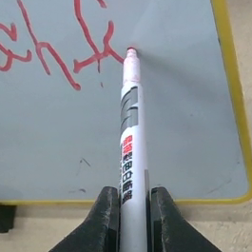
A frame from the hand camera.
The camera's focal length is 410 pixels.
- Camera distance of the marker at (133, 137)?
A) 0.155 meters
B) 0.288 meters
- A)
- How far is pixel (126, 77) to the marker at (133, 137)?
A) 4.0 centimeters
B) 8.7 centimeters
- A)
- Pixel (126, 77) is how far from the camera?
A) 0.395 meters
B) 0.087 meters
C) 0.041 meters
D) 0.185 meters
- D)
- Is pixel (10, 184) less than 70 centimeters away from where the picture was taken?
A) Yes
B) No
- A)
